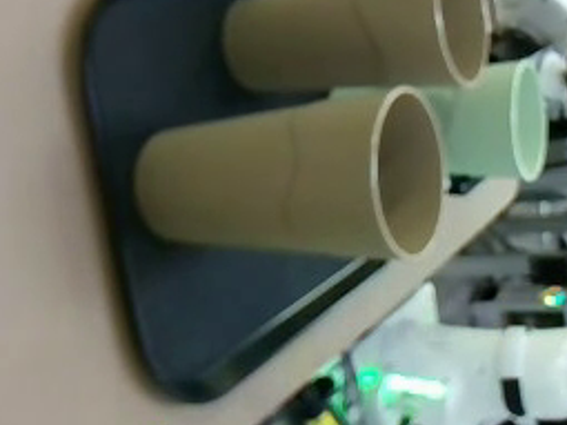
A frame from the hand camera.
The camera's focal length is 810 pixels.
**Please, the length of the tan cup @ (325, 176)?**
Taking its longest dimension, the tan cup @ (325, 176) measures about 17.0 cm.

**Find the depth of the black tray.**
The black tray is at a depth of 50.1 cm.

**open gripper how much for the tan cup @ (325, 176)?**
The true width of the tan cup @ (325, 176) is 7.0 cm.

